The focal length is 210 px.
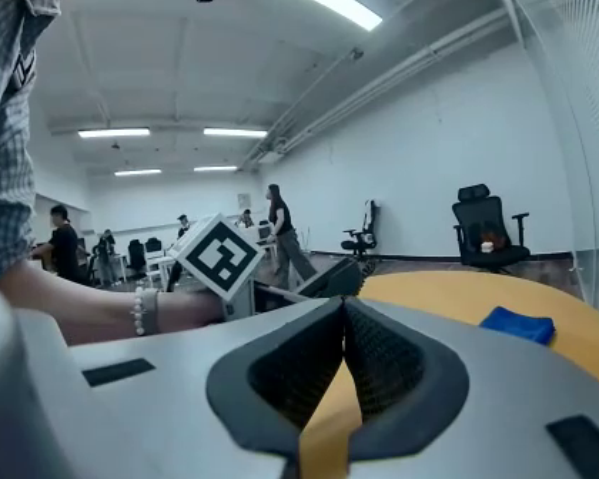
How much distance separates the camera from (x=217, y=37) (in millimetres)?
2158

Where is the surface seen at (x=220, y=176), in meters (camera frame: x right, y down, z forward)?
(-2.415, -1.811, 6.257)

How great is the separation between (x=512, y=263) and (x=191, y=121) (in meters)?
5.56

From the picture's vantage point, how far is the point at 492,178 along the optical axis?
1784 millimetres

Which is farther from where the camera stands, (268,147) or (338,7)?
(268,147)

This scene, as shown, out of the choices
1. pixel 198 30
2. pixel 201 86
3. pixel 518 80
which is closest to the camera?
pixel 518 80

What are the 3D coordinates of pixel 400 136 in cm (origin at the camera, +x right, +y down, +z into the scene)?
(147.0, -152.5, 270.5)

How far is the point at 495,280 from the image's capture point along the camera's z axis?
0.52 meters

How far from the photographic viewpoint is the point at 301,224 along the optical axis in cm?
559.5

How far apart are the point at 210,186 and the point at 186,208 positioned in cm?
95.8

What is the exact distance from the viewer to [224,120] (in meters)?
4.45

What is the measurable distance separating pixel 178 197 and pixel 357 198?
5.09 metres

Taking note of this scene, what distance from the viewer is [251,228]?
338.4cm

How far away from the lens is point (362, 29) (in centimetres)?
204.2

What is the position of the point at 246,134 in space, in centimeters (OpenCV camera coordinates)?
(-106.4, -190.3, 374.6)

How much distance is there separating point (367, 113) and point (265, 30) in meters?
2.06

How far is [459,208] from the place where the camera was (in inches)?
69.04

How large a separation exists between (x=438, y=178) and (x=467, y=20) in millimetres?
2221

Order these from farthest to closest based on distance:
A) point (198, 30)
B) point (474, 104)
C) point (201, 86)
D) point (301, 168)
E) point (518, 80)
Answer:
point (301, 168) → point (201, 86) → point (198, 30) → point (474, 104) → point (518, 80)

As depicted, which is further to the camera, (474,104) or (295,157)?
(295,157)

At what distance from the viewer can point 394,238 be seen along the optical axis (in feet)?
10.78

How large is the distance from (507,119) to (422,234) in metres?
1.93

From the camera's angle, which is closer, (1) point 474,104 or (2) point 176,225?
(1) point 474,104
